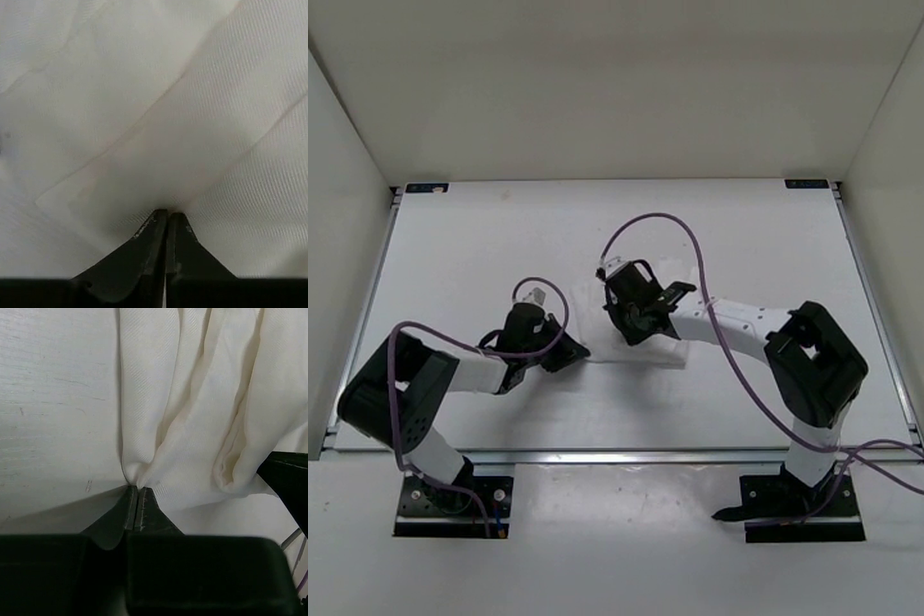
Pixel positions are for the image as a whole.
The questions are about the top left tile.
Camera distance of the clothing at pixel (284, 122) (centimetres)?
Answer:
roughly 13.6cm
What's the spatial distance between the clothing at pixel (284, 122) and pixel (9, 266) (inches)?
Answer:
roughly 6.3in
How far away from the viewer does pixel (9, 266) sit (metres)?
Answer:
roughly 0.196m
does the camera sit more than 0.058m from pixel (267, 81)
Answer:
yes
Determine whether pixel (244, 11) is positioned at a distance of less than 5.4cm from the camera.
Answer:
no
